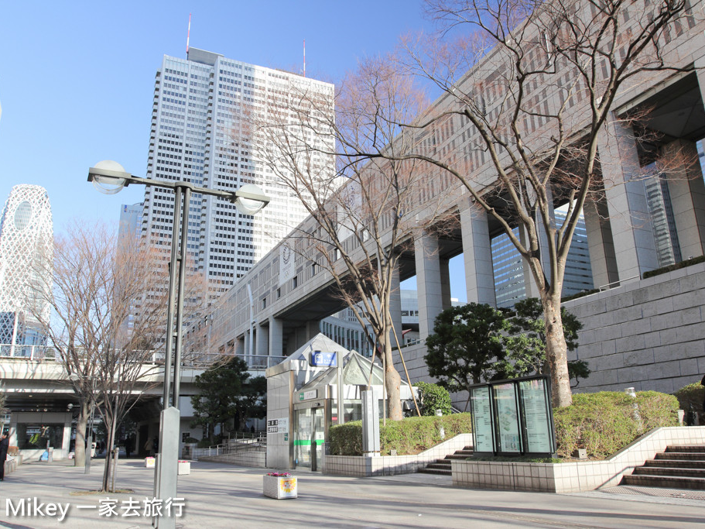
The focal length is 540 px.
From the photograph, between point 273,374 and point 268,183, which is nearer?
point 268,183

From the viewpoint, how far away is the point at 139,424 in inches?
2786

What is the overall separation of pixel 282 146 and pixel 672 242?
35.4m

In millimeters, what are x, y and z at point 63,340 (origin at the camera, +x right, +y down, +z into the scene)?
(-12038, 3150, 22272)

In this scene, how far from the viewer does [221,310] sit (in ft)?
186

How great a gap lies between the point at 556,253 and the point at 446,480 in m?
6.38

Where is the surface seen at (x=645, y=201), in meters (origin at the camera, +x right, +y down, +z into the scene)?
(13.73, -2.94, 25.51)

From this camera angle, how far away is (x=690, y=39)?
913 inches

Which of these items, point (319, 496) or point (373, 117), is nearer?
point (319, 496)

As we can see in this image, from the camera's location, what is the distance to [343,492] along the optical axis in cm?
1162

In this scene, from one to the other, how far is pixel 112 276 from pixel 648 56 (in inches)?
719

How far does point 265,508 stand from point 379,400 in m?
13.4

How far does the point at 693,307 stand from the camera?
1993 centimetres

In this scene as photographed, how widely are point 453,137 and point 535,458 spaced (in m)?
23.2

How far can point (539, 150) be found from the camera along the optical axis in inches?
589

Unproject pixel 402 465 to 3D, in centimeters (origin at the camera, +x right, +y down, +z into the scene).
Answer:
(151, 614, 1651)

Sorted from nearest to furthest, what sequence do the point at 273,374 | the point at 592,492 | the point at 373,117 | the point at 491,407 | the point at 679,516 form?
the point at 679,516 < the point at 592,492 < the point at 491,407 < the point at 373,117 < the point at 273,374

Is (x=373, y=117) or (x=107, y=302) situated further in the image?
(x=107, y=302)

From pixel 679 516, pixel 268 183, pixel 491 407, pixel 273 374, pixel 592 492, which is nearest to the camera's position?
pixel 679 516

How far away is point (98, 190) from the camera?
6745 millimetres

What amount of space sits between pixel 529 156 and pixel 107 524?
472 inches

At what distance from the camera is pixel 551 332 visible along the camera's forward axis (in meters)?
11.7

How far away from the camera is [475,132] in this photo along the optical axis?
1203 inches
